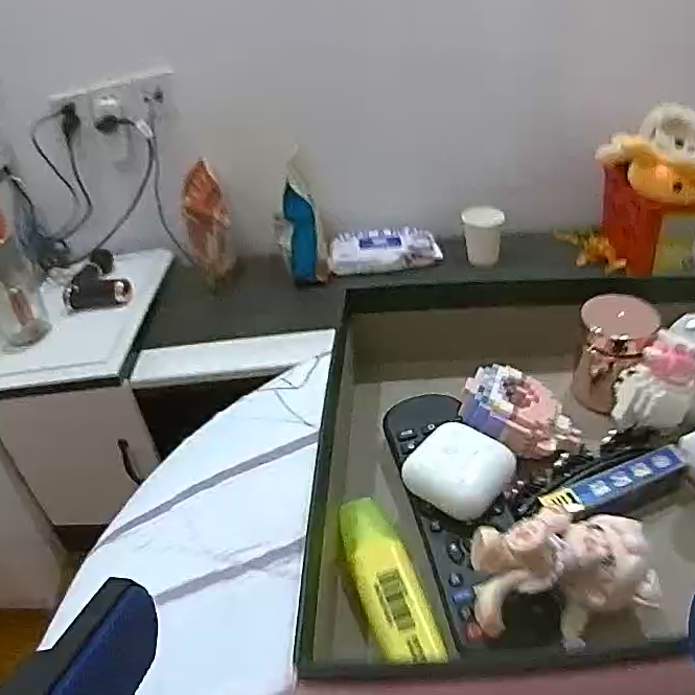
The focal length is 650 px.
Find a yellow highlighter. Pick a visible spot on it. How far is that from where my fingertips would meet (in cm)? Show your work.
Where the fingertips would meet: at (416, 564), depth ~ 13.1 cm
Yellow highlighter: at (407, 631), depth ~ 24.7 cm
Ahead = object depth - fingertip depth = 24.7 - 13.1 = 11.6 cm
Right of the fingertips ~ -0.4 cm
Down from the fingertips ~ 6.0 cm
Total distance = sqrt(ahead**2 + right**2 + down**2) = sqrt(11.6**2 + (-0.4)**2 + 6.0**2) = 13.1 cm
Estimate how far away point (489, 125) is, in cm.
109.7
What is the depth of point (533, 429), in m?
0.310
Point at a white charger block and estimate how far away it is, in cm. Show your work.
Location: (459, 470)
Opposite edges: (418, 446), (500, 493)
Span in the image = sqrt((500 - 418)**2 + (493 - 446)**2) = 95 px
Physical span ~ 4.2 cm
Depth = focal length * physical span / span in the image = 650 * 4.2 / 95 = 28.7 cm
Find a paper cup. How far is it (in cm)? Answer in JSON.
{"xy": [482, 221], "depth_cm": 108.4}
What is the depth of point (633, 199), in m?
0.998
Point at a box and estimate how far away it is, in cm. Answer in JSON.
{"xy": [662, 239], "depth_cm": 99.6}
